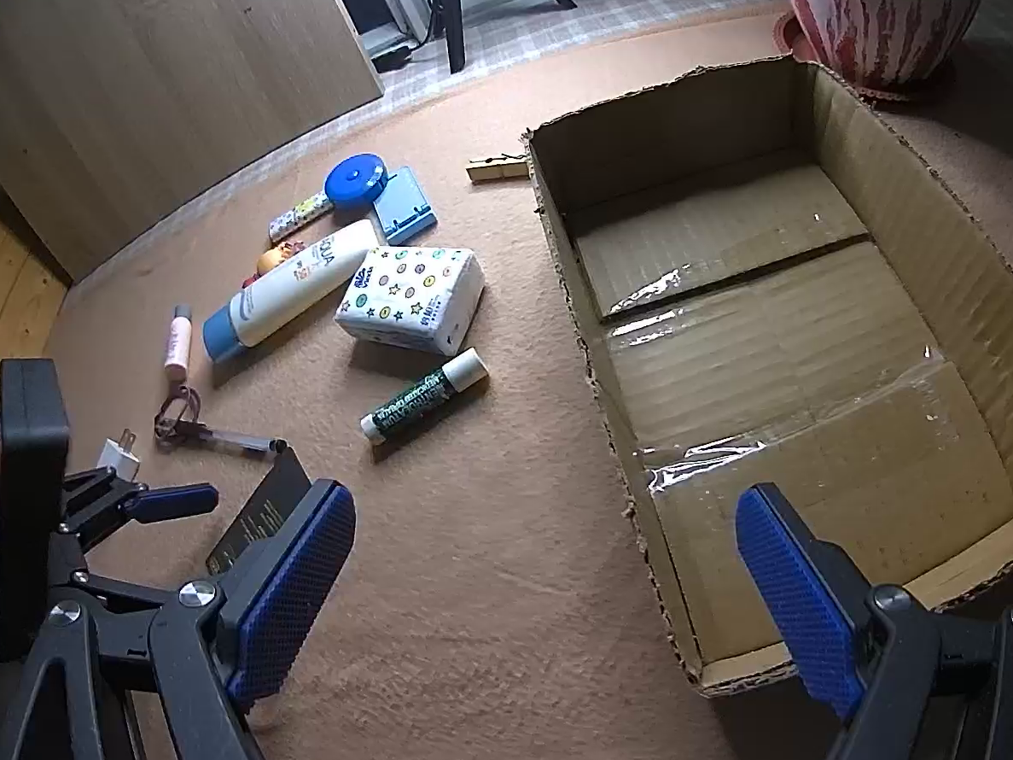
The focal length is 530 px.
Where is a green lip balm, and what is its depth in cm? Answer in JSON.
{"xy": [466, 367], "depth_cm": 25.8}
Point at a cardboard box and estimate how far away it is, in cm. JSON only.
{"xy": [788, 306], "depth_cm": 23.5}
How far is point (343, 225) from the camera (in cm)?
37.4
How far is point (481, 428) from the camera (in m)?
0.255
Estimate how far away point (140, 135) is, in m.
0.435
